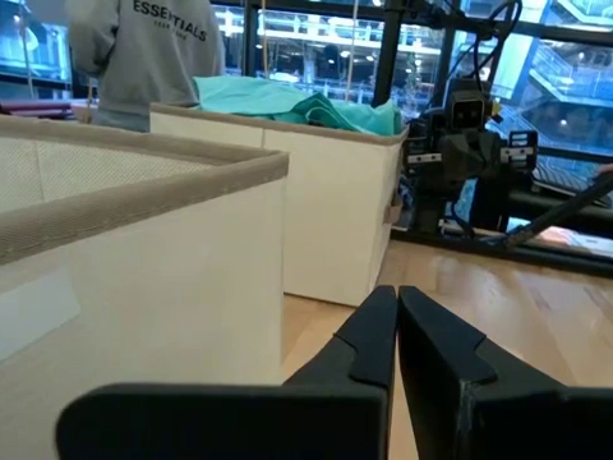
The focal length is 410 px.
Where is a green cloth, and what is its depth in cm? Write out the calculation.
Position in the image: (247, 96)
Endpoints: (198, 89), (400, 118)
Apparent size = √((400 − 198)² + (118 − 89)²) = 204 px
Actual size ≈ 26.2 cm
Depth = focal length × actual size ÷ apparent size = 410 × 26.2 ÷ 204 = 52.7 cm
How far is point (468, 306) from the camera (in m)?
0.539
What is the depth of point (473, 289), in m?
0.590
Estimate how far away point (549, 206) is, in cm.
86.5
